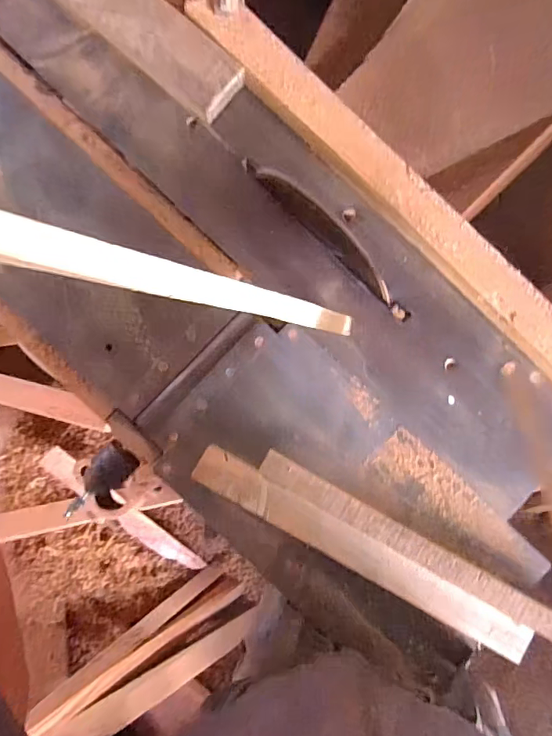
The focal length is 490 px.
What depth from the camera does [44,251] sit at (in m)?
0.391

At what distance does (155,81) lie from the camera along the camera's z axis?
25.63 inches

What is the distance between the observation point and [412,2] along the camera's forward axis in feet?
2.518

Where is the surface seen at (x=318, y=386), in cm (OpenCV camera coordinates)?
(5.5, 2.6, 62.2)

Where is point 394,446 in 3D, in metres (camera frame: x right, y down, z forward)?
(0.152, 0.103, 0.608)

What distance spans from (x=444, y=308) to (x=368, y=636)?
0.430m

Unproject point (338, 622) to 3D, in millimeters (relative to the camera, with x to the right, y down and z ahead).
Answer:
(80, 325, 582)

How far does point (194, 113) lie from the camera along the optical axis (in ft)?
2.131

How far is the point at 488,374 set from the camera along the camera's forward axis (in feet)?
1.994

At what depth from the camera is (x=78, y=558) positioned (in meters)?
1.076

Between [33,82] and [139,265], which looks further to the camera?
[33,82]

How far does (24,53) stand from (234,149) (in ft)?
0.940

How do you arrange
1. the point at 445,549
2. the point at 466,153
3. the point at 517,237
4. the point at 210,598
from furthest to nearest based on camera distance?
the point at 210,598
the point at 517,237
the point at 466,153
the point at 445,549

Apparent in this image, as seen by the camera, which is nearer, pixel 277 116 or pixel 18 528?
pixel 277 116

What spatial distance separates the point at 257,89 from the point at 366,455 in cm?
47.2

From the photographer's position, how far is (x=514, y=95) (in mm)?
738

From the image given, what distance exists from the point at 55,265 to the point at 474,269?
45.5cm

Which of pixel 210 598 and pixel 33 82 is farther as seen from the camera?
pixel 210 598

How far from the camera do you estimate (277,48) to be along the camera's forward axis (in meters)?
0.621

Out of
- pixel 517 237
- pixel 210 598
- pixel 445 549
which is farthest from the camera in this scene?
pixel 210 598

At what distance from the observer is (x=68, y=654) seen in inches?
40.59

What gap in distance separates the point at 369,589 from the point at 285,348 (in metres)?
0.330

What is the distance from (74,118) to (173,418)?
1.332 ft
